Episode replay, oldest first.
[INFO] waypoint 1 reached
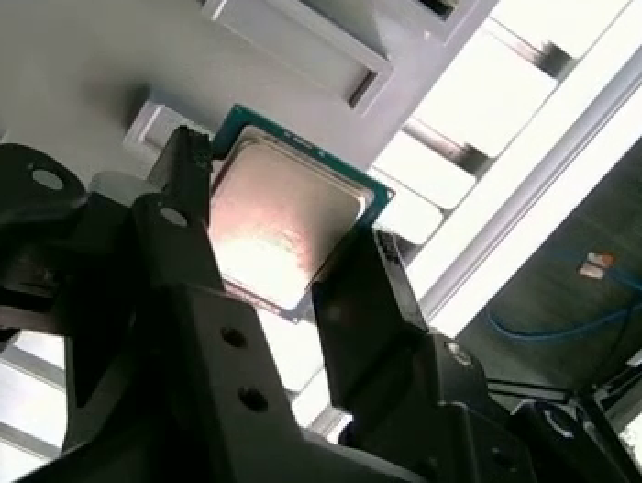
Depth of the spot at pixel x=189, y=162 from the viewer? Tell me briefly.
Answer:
The spot at pixel x=189, y=162 sits 0.133 metres from the camera.
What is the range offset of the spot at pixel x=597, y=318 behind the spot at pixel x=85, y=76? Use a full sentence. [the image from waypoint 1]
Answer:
Subtracting the depth of the spot at pixel x=85, y=76 from that of the spot at pixel x=597, y=318 gives 1.147 metres.
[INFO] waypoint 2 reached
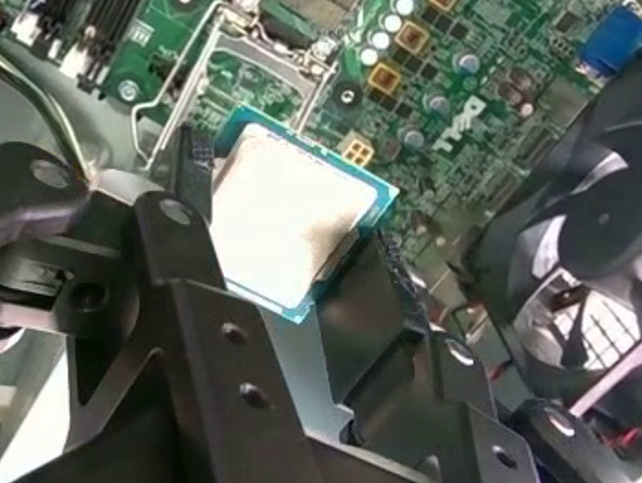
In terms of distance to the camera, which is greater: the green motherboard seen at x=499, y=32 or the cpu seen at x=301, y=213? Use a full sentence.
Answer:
Looking at the green motherboard seen at x=499, y=32 and the cpu seen at x=301, y=213, the one further back is the green motherboard.
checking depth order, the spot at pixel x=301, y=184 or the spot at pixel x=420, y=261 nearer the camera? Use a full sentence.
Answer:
Depth-wise, of the spot at pixel x=301, y=184 and the spot at pixel x=420, y=261, the nearer is the spot at pixel x=301, y=184.
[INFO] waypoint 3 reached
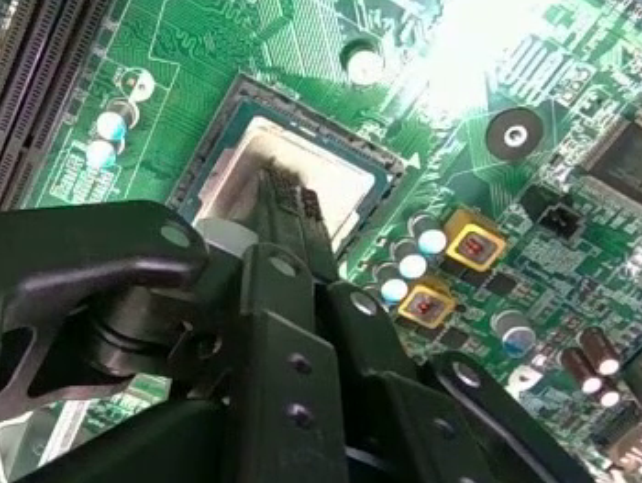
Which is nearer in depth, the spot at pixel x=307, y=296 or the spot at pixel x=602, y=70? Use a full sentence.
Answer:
In this photo, of the spot at pixel x=307, y=296 and the spot at pixel x=602, y=70, the one closer to the camera is the spot at pixel x=307, y=296.
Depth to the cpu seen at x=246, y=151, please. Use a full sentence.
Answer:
The distance from the camera to the cpu seen at x=246, y=151 is 0.158 metres.
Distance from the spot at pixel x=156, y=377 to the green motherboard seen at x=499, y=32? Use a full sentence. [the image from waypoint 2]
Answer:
The distance of the green motherboard seen at x=499, y=32 from the spot at pixel x=156, y=377 is about 0.248 metres.
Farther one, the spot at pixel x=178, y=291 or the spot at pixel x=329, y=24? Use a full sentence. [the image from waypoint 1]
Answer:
Looking at the spot at pixel x=178, y=291 and the spot at pixel x=329, y=24, the one further back is the spot at pixel x=329, y=24.
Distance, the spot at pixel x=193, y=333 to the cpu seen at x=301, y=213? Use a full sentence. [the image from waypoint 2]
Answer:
Between the spot at pixel x=193, y=333 and the cpu seen at x=301, y=213, the distance is 0.070 metres.
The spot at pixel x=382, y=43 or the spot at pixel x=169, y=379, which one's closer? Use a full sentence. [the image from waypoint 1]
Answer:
Looking at the spot at pixel x=169, y=379 and the spot at pixel x=382, y=43, what sits nearer the lens is the spot at pixel x=169, y=379.
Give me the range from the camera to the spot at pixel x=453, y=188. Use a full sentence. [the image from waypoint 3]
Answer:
The spot at pixel x=453, y=188 appears at a camera distance of 0.172 metres.
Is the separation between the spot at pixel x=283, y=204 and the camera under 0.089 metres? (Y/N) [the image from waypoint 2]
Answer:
N
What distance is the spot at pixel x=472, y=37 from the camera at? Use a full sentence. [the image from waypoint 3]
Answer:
Along the camera's viewing axis, the spot at pixel x=472, y=37 is 0.155 metres out.
